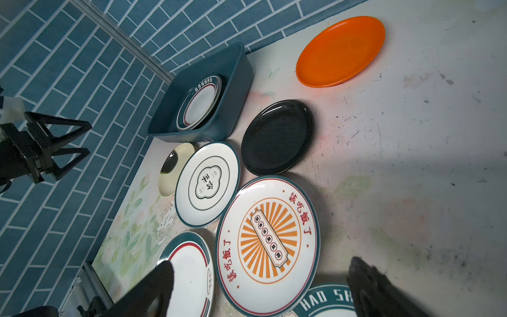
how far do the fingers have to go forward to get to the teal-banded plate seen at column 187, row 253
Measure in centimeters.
roughly 18.7 centimeters
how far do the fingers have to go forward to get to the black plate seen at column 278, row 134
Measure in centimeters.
roughly 26.7 centimeters
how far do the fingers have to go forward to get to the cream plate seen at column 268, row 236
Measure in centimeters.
roughly 13.4 centimeters
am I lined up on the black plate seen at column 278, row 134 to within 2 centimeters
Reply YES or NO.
NO
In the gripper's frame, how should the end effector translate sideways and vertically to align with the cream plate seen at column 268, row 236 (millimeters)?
right 19 millimeters, down 121 millimeters
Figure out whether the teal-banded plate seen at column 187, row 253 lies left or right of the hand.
left
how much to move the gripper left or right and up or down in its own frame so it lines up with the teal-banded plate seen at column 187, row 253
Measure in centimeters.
left 13.9 centimeters, down 22.3 centimeters
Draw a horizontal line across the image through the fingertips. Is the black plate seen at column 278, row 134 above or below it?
above
